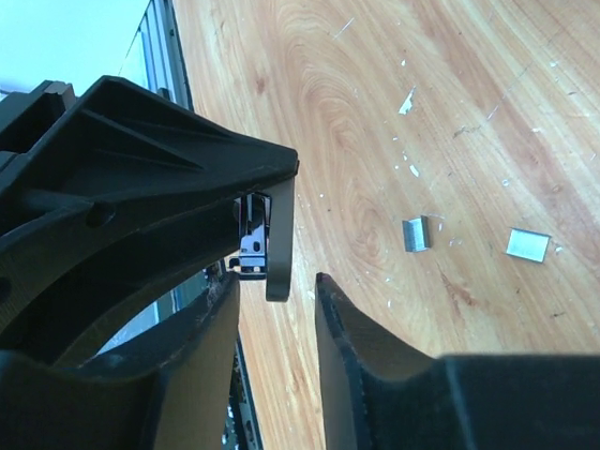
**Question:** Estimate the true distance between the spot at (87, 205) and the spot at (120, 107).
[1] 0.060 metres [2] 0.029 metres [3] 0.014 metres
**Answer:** [1]

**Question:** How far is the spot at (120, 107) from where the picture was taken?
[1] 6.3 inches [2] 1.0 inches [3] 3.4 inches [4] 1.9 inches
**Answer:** [1]

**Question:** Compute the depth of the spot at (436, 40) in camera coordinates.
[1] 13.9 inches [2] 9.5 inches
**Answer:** [2]

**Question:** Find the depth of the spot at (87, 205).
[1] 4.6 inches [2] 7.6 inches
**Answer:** [1]

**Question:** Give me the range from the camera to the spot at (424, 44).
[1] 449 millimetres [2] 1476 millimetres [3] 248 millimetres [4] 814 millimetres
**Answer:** [3]

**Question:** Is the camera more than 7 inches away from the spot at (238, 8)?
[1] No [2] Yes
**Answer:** [2]

